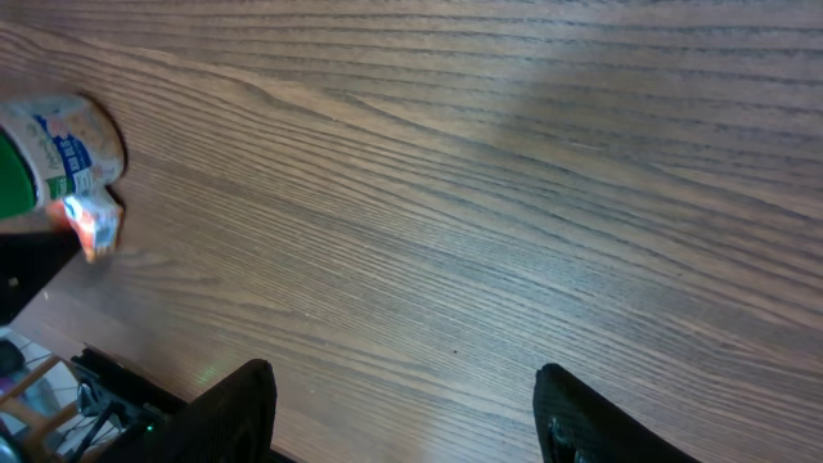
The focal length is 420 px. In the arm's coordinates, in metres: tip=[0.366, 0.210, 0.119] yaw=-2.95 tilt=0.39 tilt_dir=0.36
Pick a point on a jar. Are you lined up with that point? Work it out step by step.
Jar: at (61, 147)
Spot straight below the gripper: (510, 188)
Offset right in the image ≈ -0.279 m
Offset up in the image ≈ -0.002 m
Image right, in the arm's axes = (cos(yaw), sin(yaw)) = (cos(-2.95), sin(-2.95)) = (-0.982, -0.190)
Image up, in the arm's axes = (-sin(yaw), cos(yaw)) = (0.190, -0.982)
Move = offset right × image right + offset up × image up = -0.279 × (-0.982, -0.190) + (-0.002) × (0.190, -0.982) = (0.274, 0.055) m
New position = tip + move = (0.366, 0.210) + (0.274, 0.055) = (0.640, 0.265) m
Distance to move = √(0.274² + 0.055²) = 0.279 m
Lined up (within 0.02 m)? 0.279 ≥ 0.02, so no
